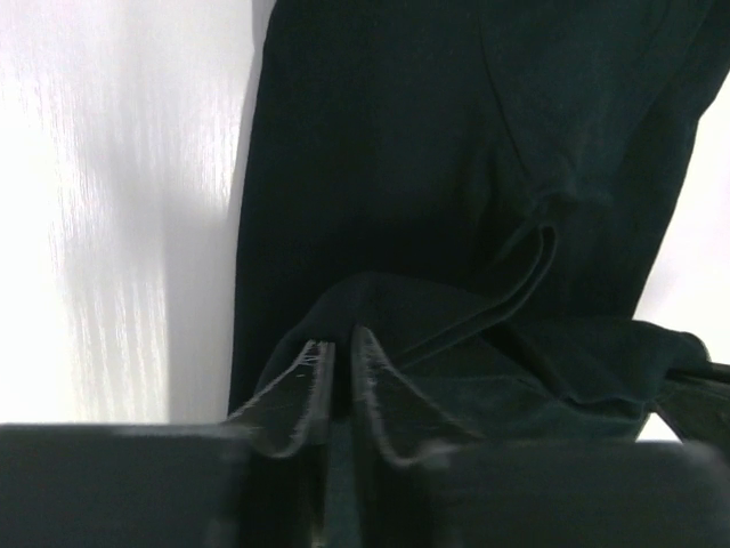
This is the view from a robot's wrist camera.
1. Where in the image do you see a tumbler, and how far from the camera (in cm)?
I can't answer that: there isn't a tumbler in the photo.
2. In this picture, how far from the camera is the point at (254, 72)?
Around 16 centimetres
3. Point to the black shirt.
(403, 160)
